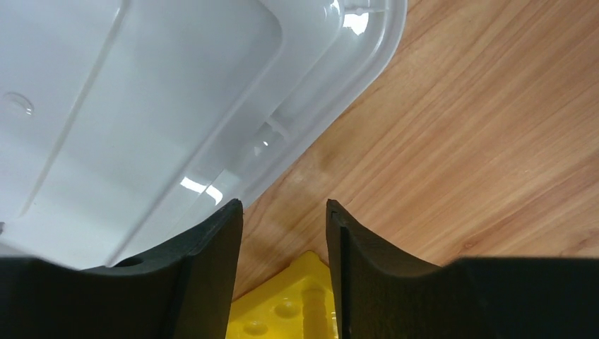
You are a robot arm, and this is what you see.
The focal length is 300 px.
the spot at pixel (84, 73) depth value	13.1 cm
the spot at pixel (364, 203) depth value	17.2 cm
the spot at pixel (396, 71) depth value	13.4 cm
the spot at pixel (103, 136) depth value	14.7 cm
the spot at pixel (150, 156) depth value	15.3 cm
